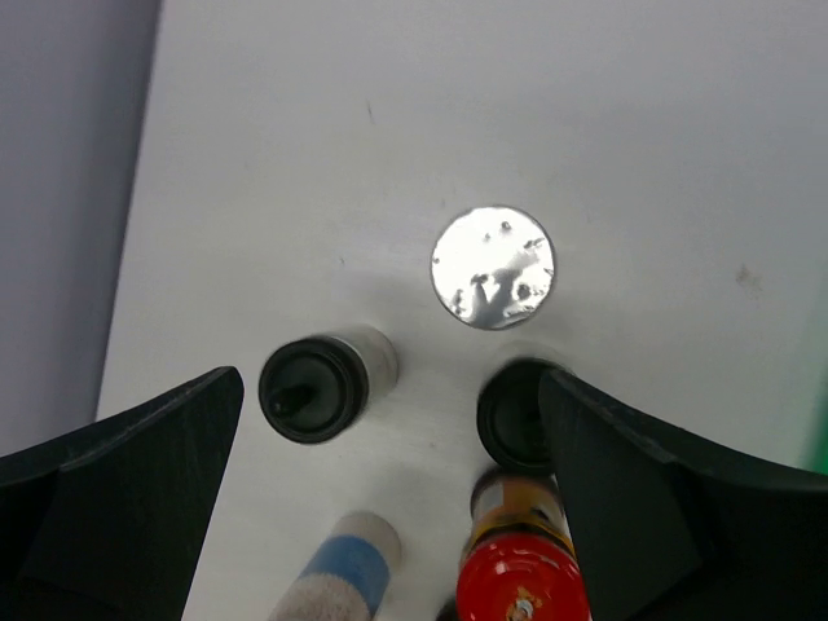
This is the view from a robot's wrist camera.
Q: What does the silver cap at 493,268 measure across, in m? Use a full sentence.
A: The span of the silver cap at 493,268 from edge to edge is 0.05 metres.
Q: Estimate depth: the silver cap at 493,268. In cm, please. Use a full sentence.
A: The camera is separated from the silver cap at 493,268 by 23 centimetres.
